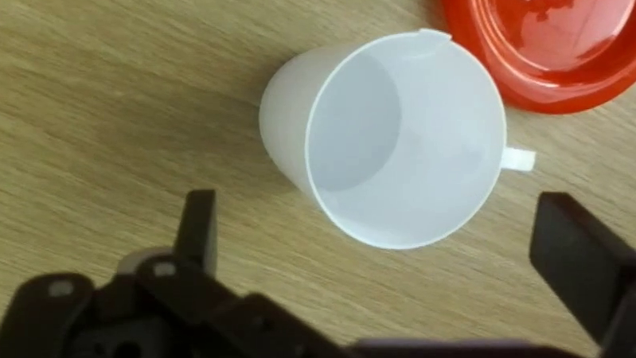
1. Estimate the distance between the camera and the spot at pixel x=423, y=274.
302 mm
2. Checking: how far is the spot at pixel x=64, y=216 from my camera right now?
242 mm
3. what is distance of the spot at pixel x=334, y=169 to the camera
266 mm
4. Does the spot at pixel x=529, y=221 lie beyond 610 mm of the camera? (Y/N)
N
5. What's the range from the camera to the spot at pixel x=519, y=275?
320 mm
